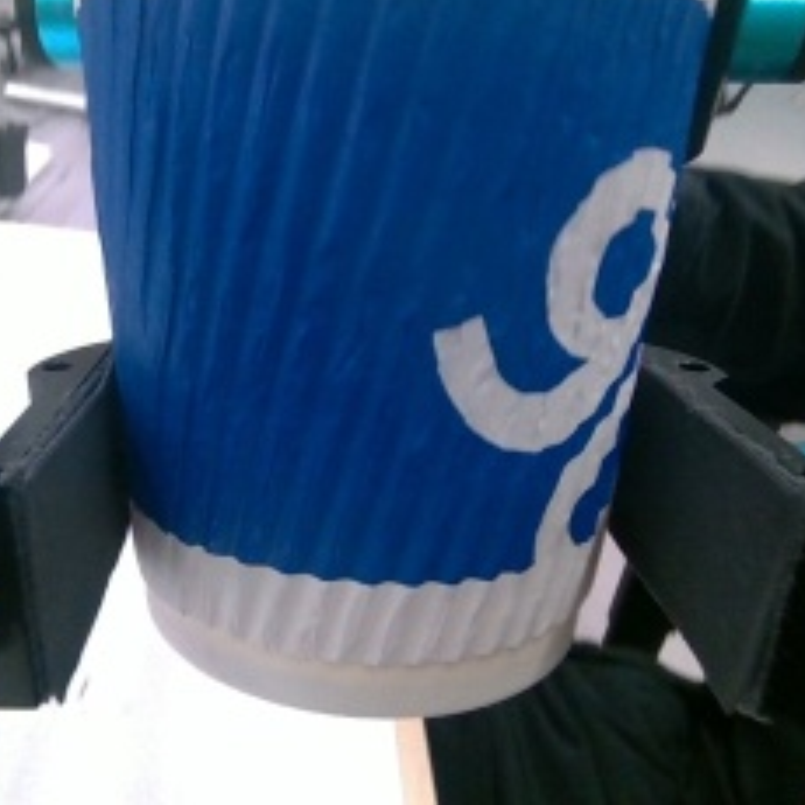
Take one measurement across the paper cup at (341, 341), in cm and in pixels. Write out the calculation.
Real span ≈ 5.3 cm
Endpoints: (117, 341), (635, 341)
Span in pixels = 635 - 117 = 518 px
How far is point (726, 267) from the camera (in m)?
0.334
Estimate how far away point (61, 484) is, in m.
0.076
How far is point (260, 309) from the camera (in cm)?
6.8
